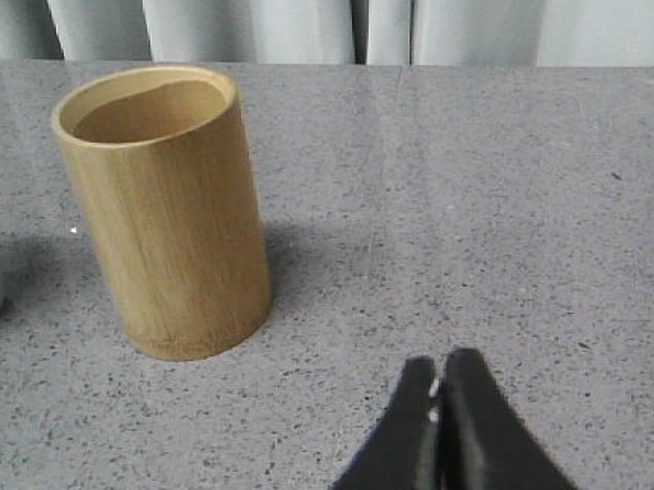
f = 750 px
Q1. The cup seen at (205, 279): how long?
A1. 14.8 cm

